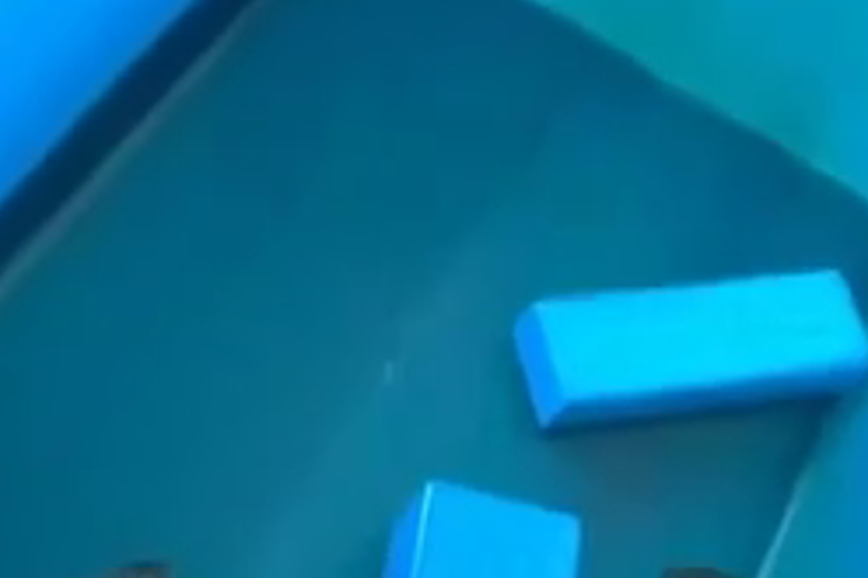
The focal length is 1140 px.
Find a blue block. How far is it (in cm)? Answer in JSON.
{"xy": [670, 348], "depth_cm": 23.6}
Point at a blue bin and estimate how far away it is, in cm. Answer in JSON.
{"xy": [453, 50], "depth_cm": 27.9}
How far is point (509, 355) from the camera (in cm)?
24.8
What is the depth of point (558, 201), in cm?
26.7
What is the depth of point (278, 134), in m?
0.26
